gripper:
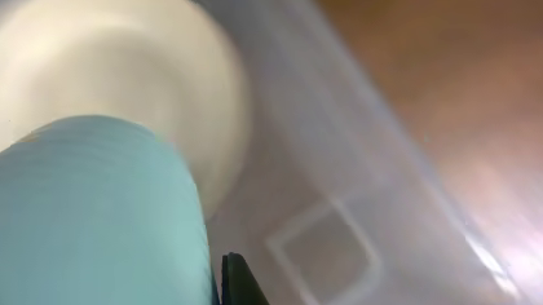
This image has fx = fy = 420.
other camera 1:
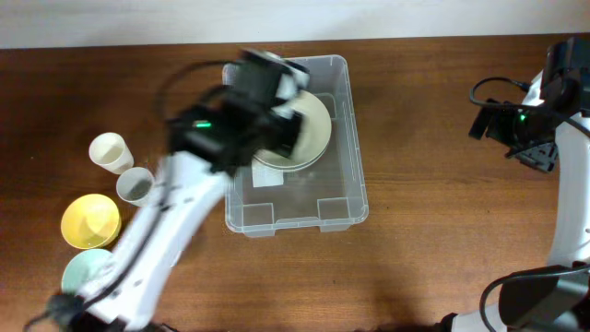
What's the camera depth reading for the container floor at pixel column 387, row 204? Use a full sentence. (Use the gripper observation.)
The camera depth at the container floor at pixel column 387, row 204 is 0.396 metres.
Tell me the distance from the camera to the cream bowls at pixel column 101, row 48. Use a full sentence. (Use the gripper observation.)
The image puts the cream bowls at pixel column 101, row 48 at a depth of 0.329 metres.
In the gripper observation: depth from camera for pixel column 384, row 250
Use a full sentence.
Relative to the camera, pixel column 384, row 250 sits at a depth of 0.390 metres.
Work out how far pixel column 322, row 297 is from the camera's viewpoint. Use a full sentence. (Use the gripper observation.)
Pixel column 322, row 297 appears at a camera distance of 0.374 metres.
